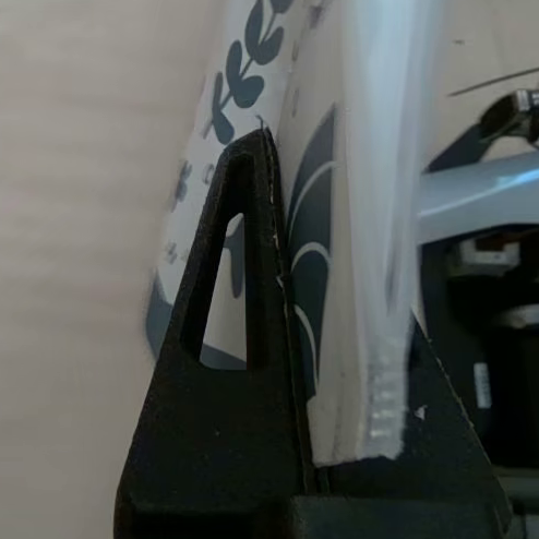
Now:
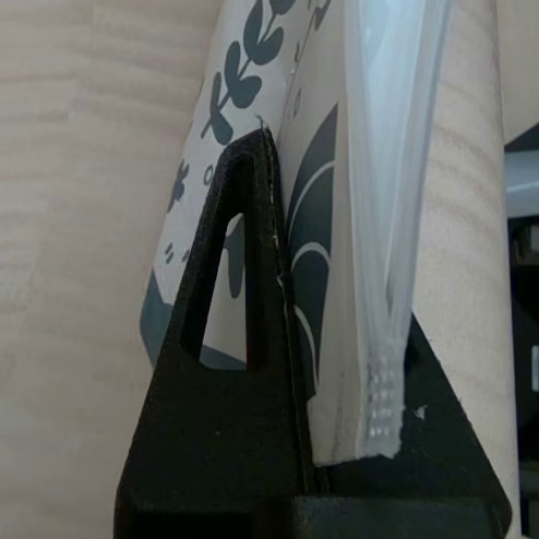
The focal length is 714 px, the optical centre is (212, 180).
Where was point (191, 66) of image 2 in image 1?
[96, 244]
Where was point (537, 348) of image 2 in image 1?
[479, 365]
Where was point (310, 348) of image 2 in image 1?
on the gripper
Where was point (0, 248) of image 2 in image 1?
out of view
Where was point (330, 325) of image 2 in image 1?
on the gripper
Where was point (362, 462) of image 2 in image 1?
on the gripper
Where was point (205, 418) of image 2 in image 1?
on the gripper
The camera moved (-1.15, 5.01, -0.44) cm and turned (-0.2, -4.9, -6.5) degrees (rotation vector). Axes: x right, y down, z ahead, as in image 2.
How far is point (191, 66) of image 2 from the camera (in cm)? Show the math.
In image 1: (96, 244)
Lens distortion: small
Corrected for the turn = (96, 244) rotated by (0.2, 4.9, 6.5) degrees = (152, 231)
Parallax in y = 231 - 66 = 165 px
Pixels from centre = 231 - 180 = 51 px
Depth = (focal length * move down - pixels from centre * move ahead) / parallax = (714 * 5.01 - 51 * (-0.44)) / 165 = (3577.14 - (-22.44)) / 165 = 3599.58 / 165 = 21.8 cm
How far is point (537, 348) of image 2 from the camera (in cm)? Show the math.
In image 1: (479, 365)
Lens distortion: small
Corrected for the turn = (479, 365) rotated by (0.2, 4.9, 6.5) degrees = (527, 402)
Parallax in y = 402 - 348 = 54 px
Pixels from centre = 402 - 180 = 222 px
Depth = (focal length * move down - pixels from centre * move ahead) / parallax = (714 * 5.01 - 222 * (-0.44)) / 54 = (3577.14 - (-97.68)) / 54 = 3674.82 / 54 = 68.1 cm
